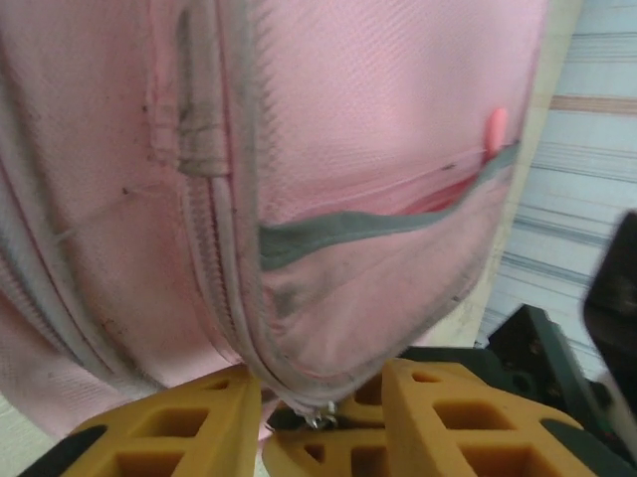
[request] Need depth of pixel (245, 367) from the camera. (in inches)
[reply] 3.4 inches.
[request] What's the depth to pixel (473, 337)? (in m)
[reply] 0.711 meters.
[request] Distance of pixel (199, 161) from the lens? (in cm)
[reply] 5.9 centimeters.
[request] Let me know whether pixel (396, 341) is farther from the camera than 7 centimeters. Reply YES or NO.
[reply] YES.
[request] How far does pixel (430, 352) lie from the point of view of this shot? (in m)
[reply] 0.125 meters.
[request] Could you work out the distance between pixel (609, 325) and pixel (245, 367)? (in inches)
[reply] 3.9 inches.
